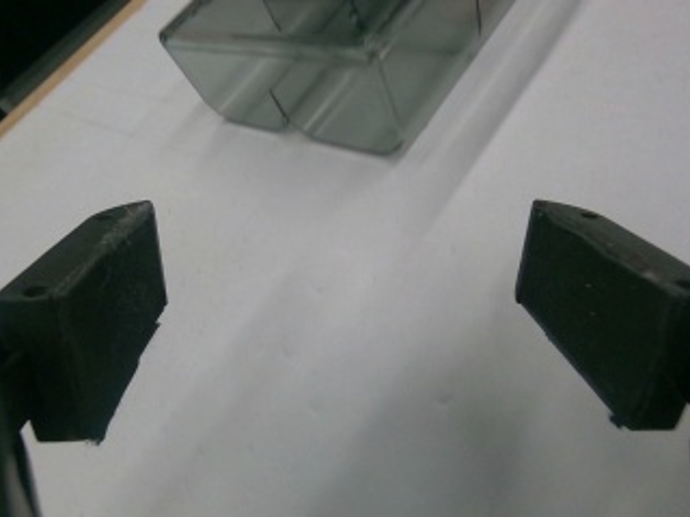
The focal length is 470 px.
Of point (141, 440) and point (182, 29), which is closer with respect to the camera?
point (141, 440)

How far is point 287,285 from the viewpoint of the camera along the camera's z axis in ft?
0.545

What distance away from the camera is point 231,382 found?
15.2cm

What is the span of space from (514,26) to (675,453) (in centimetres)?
16.8

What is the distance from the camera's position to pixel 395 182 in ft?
0.574

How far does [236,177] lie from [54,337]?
0.499 feet

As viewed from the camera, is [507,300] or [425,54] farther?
[425,54]

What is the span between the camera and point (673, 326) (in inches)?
2.76

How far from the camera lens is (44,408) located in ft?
0.228

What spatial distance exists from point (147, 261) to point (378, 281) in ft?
0.258

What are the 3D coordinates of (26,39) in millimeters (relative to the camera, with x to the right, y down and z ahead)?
(-949, -654, 1334)

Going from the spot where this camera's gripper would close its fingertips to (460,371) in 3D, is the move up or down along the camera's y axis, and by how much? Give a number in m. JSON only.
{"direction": "down", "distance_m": 0.035}

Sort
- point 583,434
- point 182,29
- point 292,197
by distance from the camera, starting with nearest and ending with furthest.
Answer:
point 583,434 → point 292,197 → point 182,29

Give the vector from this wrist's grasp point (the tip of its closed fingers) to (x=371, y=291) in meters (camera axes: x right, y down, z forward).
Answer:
(0.010, 0.015, 0.045)

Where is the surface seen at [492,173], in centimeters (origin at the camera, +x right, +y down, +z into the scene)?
(5.0, -2.9, 16.2)

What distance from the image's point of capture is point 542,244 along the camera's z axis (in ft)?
0.318

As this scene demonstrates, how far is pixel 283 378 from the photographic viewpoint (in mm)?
147

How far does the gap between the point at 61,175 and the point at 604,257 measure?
29.3 centimetres

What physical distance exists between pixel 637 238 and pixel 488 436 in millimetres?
60

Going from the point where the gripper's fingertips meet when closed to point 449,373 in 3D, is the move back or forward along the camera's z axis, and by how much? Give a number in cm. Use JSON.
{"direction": "forward", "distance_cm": 2.2}

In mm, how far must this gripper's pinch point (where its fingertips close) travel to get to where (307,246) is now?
66

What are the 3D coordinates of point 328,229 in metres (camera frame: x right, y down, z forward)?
(-0.006, -0.011, 0.174)

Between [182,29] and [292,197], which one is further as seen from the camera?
[182,29]

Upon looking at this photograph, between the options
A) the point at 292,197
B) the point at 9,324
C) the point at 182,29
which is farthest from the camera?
the point at 182,29

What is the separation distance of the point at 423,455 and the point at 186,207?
0.490 ft

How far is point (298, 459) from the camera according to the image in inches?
5.15

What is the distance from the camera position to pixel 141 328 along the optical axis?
0.297 ft
